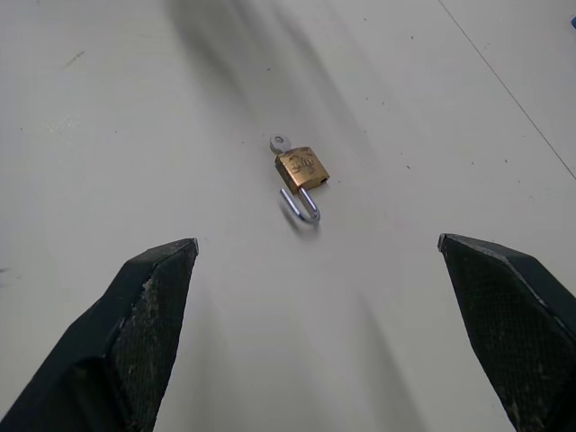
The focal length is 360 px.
### I'd like the distance from the camera to the surface at (209, 13).
10.0 inches

### Range to the surface at (544, 357)?
2.4 inches

### How far does the surface at (338, 390) sit from the surface at (391, 173)?
5.4 inches

### What's the camera's distance to the surface at (336, 293)?
7.1 inches

### Distance, the surface at (365, 310) to the surface at (319, 130)?
4.6 inches

